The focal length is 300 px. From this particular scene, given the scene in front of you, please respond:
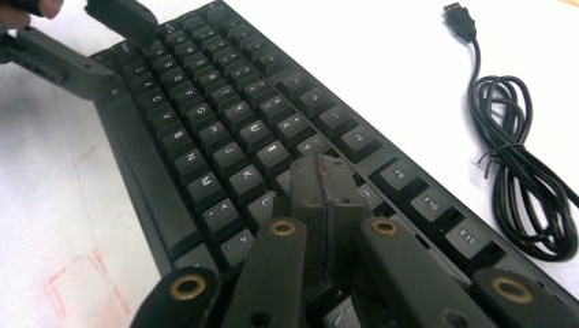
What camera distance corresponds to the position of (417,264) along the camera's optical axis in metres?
0.059

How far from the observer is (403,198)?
134 millimetres

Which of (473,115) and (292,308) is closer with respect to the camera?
(292,308)

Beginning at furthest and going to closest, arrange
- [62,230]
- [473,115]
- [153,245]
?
[473,115] → [62,230] → [153,245]

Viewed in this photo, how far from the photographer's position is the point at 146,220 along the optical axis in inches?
5.74

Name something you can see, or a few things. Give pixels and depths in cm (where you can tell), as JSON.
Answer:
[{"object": "keyboard", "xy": [226, 137], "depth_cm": 16.3}, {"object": "coiled cable", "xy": [519, 198]}]

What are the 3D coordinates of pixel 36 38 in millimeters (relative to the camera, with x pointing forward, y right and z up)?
(131, -112, 56)

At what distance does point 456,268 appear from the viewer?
0.116m

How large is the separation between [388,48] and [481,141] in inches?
3.96

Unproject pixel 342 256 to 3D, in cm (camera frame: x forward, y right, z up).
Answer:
(8.1, 1.5, -2.5)

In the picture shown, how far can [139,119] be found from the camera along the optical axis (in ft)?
0.592

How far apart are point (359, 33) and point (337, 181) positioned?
19.3 cm

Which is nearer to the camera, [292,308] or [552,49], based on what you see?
[292,308]

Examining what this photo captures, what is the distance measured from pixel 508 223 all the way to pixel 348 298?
3.47 inches

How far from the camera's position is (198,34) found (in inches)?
8.83

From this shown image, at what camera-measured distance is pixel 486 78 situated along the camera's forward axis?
7.53 inches

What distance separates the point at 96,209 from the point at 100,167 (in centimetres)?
3.1

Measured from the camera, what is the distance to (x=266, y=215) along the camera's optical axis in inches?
5.23
